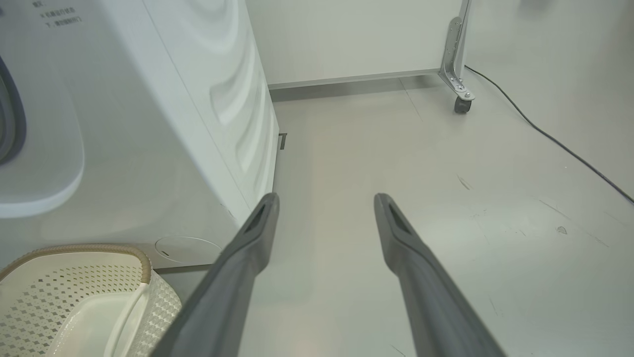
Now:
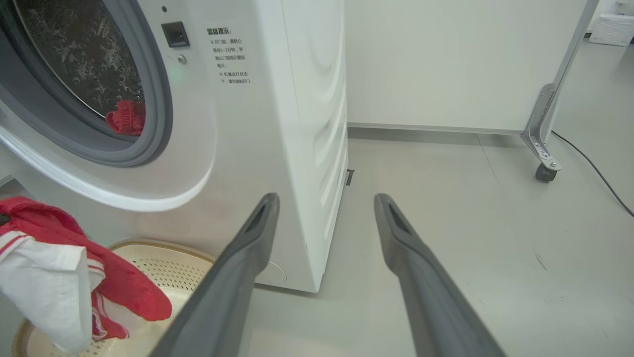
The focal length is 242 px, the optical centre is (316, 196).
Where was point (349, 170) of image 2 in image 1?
[282, 134]
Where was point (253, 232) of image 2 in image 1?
on the gripper
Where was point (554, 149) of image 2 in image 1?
[468, 82]
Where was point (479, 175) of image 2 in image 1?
[405, 117]
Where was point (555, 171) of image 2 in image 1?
[470, 101]
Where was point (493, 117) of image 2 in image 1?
[410, 58]
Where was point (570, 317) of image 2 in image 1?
[493, 228]
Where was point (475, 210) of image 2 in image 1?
[404, 151]
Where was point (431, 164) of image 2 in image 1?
[361, 114]
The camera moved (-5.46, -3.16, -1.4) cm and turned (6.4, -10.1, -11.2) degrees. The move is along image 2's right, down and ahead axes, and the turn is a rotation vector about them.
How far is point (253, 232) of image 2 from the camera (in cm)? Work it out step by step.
Same point in image 1: it moves with the camera, so can't triangulate
Depth ≈ 8.5 cm
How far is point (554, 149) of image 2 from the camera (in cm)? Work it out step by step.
Same point in image 1: (468, 82)
Lens distortion: too large to triangulate
Depth ≈ 83.2 cm
